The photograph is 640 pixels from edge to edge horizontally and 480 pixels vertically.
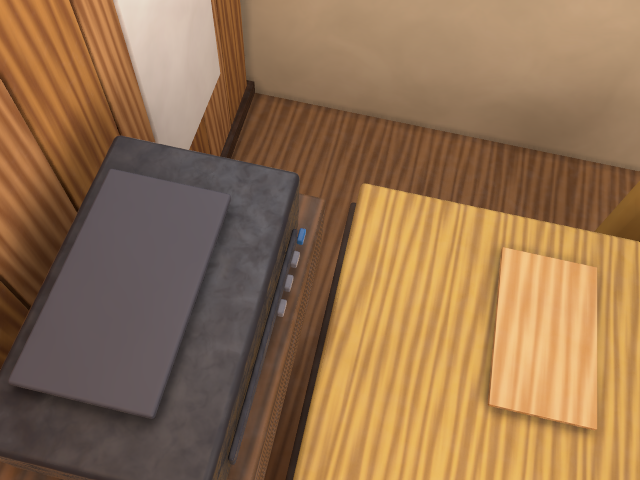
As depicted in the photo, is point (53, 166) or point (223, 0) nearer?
point (53, 166)

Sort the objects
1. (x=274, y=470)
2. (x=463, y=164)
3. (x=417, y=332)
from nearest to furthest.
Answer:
(x=417, y=332), (x=274, y=470), (x=463, y=164)

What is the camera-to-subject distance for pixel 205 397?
1.073 meters

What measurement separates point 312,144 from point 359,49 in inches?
20.07

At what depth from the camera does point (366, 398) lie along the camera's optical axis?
154.8 cm

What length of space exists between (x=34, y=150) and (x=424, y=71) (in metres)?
1.907

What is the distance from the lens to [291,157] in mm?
2956

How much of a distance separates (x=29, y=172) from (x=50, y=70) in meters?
0.220

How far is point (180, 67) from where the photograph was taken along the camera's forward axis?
204.0 cm

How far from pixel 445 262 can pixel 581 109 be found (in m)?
1.455

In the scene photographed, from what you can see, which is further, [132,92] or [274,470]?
[274,470]

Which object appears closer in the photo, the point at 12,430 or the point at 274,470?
the point at 12,430

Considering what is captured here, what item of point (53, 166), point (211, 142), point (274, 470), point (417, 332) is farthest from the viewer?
point (211, 142)

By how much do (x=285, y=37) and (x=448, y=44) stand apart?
28.63 inches

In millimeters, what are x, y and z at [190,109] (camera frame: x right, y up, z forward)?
(-472, 476, 2238)

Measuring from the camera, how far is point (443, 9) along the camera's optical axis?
8.088 ft

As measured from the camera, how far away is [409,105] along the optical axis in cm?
297.7

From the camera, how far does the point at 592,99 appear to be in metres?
2.695

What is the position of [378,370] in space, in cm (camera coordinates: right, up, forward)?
(15.1, -33.7, 158.4)

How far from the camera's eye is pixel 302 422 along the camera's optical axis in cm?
160.0

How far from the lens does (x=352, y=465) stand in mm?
1468

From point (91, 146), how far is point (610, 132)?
7.634 feet

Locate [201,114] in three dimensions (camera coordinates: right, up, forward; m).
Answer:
(-0.460, 0.487, 2.383)
